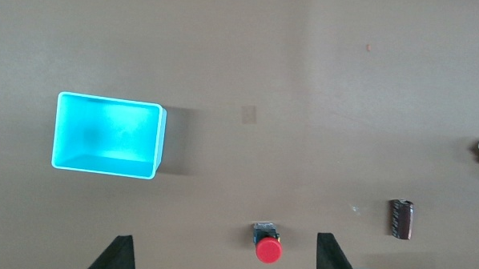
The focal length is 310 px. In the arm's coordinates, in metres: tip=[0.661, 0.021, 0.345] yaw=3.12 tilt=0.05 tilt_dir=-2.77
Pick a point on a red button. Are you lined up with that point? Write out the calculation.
Red button: pixel (268, 249)
Spot straight below the gripper: (231, 147)
Error right in the image ≈ 0.052 m
Error up in the image ≈ -0.145 m
Image right, in the arm's axes = (cos(yaw), sin(yaw)) = (cos(3.12), sin(3.12)) = (-1.000, 0.022)
Image up, in the arm's axes = (-sin(yaw), cos(yaw)) = (-0.022, -1.000)
Move = error right * image right + error up * image up = 0.052 * (-1.000, 0.022) + (-0.145) * (-0.022, -1.000) = (-0.049, 0.146) m
Target = tip + move = (0.661, 0.021) + (-0.049, 0.146) = (0.612, 0.167) m
Length of the move = sqrt((-0.049)^2 + 0.146^2) = 0.154 m
Lined up (within 0.02 m)? 0.154 >= 0.02, so no
